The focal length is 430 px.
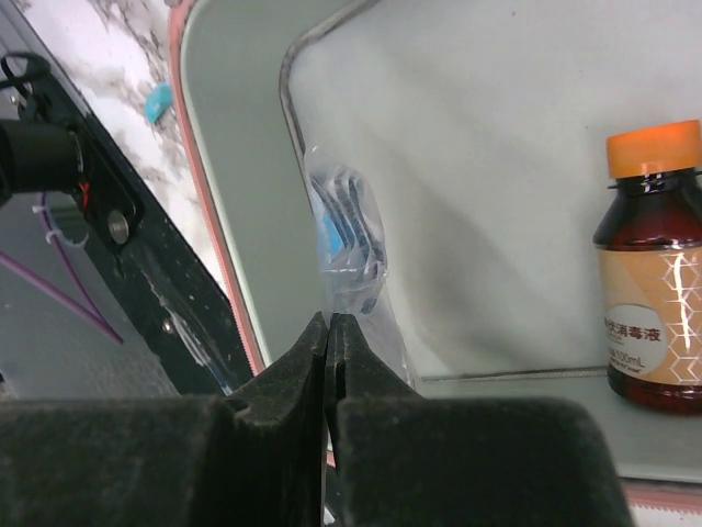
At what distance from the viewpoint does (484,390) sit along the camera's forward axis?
21.7cm

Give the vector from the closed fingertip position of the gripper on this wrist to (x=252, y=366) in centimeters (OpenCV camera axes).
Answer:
(-4.3, 3.1, 6.3)

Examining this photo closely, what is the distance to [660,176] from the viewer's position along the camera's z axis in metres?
0.14

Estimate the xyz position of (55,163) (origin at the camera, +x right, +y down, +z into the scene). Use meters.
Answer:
(-0.256, -0.088, 0.367)

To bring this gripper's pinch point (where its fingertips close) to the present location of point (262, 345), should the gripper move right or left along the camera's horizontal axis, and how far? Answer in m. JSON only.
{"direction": "left", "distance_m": 0.038}

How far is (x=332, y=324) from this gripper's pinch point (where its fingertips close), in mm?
23

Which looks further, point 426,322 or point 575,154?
point 426,322

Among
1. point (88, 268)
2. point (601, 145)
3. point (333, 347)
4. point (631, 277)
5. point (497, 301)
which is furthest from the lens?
point (88, 268)

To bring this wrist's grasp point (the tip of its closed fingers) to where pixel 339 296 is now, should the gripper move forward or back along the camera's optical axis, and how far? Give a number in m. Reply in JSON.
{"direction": "back", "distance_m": 0.018}

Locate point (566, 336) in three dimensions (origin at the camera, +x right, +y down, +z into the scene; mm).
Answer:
(102, 34, 204)

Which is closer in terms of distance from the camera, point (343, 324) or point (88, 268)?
point (343, 324)

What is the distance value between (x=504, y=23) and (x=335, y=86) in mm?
93

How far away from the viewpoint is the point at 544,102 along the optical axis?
0.616ft

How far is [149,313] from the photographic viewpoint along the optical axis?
39.9cm

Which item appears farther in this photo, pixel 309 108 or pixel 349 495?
pixel 309 108

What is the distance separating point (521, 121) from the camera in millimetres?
194

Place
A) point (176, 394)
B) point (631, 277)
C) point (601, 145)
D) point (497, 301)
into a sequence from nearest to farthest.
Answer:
1. point (631, 277)
2. point (601, 145)
3. point (497, 301)
4. point (176, 394)

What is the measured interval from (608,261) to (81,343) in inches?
20.79

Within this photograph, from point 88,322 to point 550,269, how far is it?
1.533 ft

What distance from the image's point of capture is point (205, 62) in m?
0.21

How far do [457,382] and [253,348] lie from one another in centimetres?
11.1

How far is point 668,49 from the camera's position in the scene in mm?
162

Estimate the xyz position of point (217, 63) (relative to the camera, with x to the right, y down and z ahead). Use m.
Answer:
(-0.067, -0.100, 0.212)

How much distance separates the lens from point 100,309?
0.45 meters

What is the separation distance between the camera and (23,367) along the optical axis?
0.59 metres

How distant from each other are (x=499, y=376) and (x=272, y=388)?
6.90 inches

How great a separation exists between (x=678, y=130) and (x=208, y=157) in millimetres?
188
